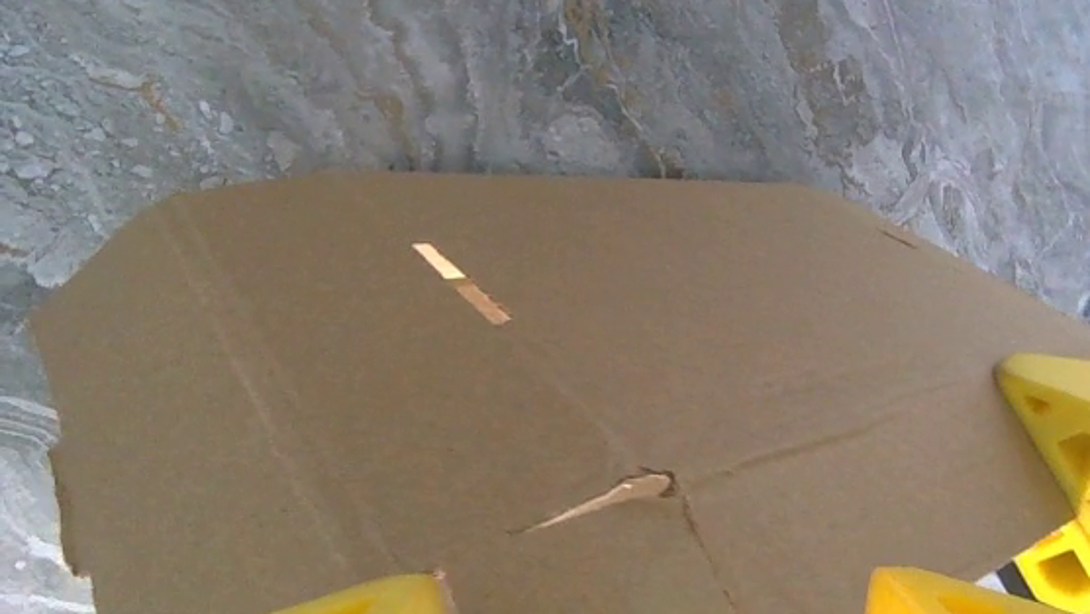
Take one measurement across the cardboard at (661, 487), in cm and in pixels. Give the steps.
Real span ≈ 21.8 cm
Edges: (54, 467), (1066, 501)
Apparent span = √((1066 - 54)² + (501 - 467)²) = 1013 px
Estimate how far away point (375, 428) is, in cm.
12.3
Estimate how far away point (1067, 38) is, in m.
0.484
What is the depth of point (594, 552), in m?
0.114
